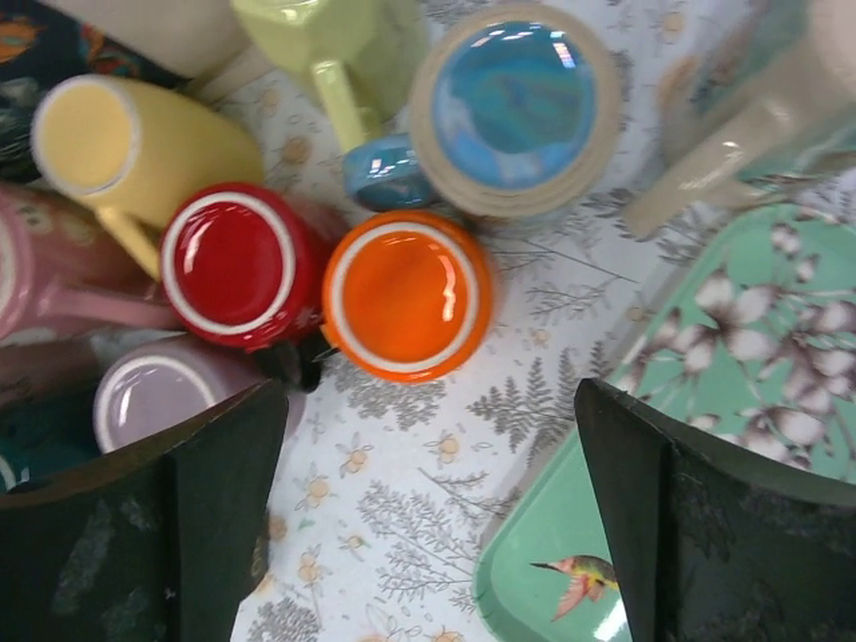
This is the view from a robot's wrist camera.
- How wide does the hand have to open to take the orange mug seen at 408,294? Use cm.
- Close to 8.1 cm.
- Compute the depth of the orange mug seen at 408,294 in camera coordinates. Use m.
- It's 0.245 m away.
